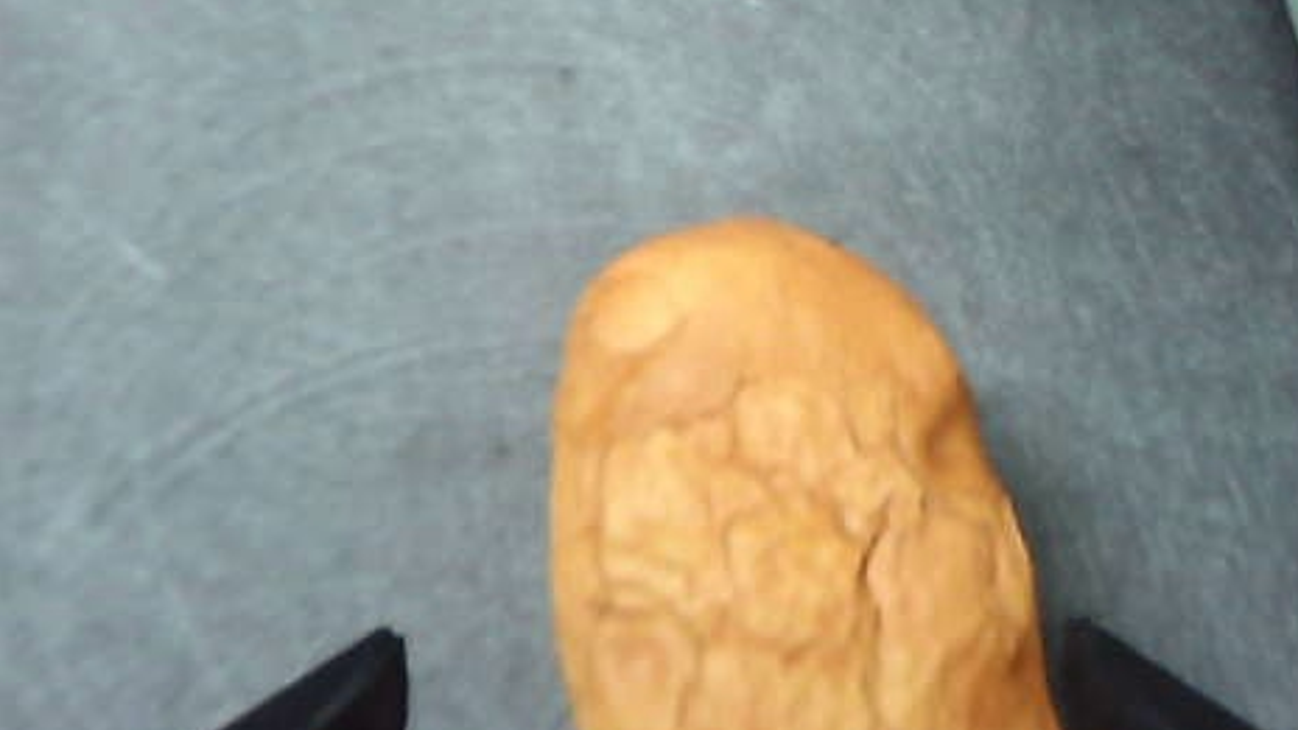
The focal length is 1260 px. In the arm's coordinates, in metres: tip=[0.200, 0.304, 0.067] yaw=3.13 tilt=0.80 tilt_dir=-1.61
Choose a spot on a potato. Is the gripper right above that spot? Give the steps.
Potato: at (801, 627)
Going straight down, the gripper lands at: (743, 668)
Gap right in the image ≈ 0.006 m
Gap up in the image ≈ 0.004 m
Image right, in the arm's axes = (cos(yaw), sin(yaw)) = (cos(3.13), sin(3.13)) = (-1.000, 0.012)
Image up, in the arm's axes = (-sin(yaw), cos(yaw)) = (-0.012, -1.000)
Move = gap right * image right + gap up * image up = 0.006 * (-1.000, 0.012) + 0.004 * (-0.012, -1.000) = (-0.006, -0.004) m
New position = tip + move = (0.200, 0.304) + (-0.006, -0.004) = (0.194, 0.300) m
Length of the move = sqrt((-0.006)^2 + (-0.004)^2) = 0.007 m
Lined up (within 0.02 m)? 0.007 < 0.02, so yes
